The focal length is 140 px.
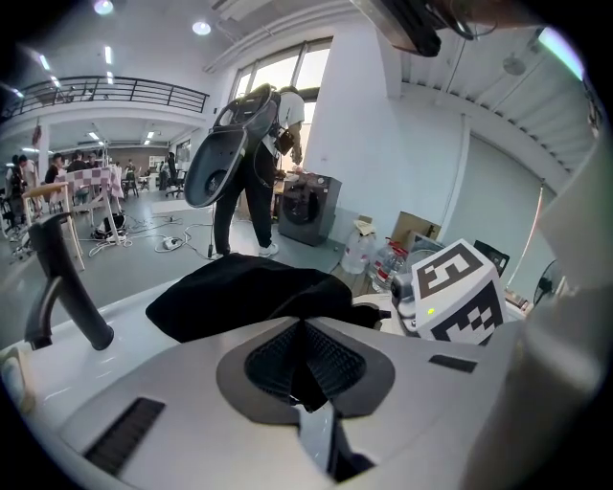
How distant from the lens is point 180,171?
9.278ft

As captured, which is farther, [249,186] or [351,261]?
[351,261]

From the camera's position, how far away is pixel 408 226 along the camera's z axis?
1773mm

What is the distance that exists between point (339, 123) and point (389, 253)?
2.063 meters

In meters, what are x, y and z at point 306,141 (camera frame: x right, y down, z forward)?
(0.023, -2.049, 2.499)

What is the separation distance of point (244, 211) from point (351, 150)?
205.1 centimetres

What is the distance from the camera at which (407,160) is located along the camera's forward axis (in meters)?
1.573

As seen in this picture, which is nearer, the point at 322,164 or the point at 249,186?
the point at 249,186

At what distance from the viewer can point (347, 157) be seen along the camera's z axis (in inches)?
77.22

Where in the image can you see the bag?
(244,292)

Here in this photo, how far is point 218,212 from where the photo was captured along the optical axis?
95.5 cm

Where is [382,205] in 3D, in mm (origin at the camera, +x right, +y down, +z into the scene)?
(1121, -575, 1911)

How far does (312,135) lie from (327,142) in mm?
309

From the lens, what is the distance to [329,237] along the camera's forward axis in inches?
88.35

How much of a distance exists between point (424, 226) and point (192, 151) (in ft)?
22.189

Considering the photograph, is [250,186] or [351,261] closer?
[250,186]

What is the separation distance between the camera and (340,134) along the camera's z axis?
1.897 m

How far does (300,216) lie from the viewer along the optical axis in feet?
5.761
